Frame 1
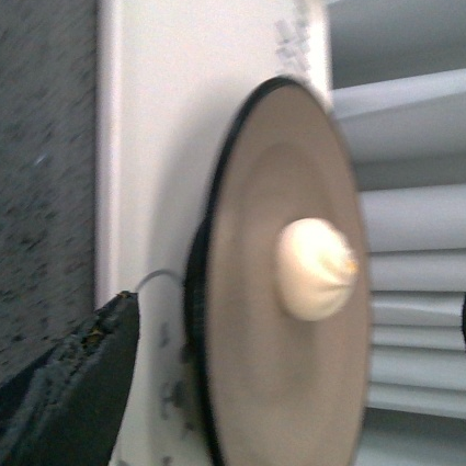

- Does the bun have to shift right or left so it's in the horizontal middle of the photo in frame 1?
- Left
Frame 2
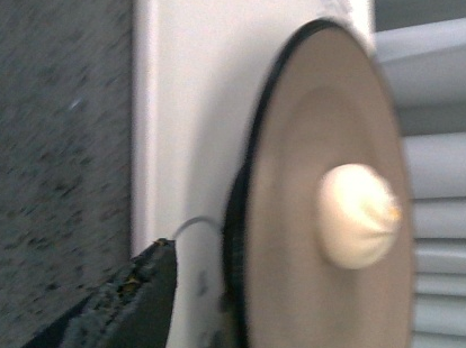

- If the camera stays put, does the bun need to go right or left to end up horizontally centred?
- Left
